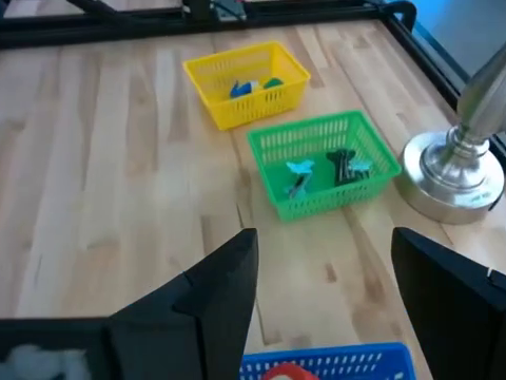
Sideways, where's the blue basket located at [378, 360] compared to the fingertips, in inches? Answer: 2.1 in right
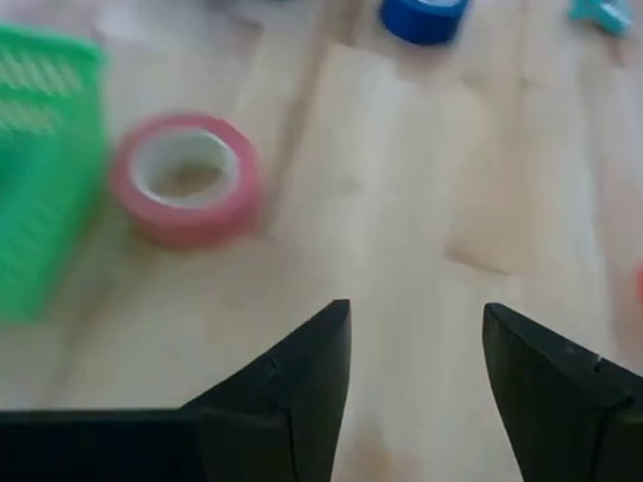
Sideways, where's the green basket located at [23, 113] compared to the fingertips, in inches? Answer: 6.8 in left
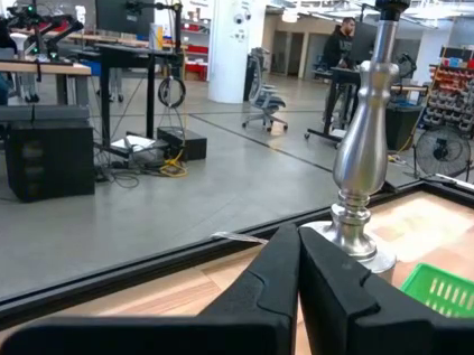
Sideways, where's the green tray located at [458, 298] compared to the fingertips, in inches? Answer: 7.1 in right
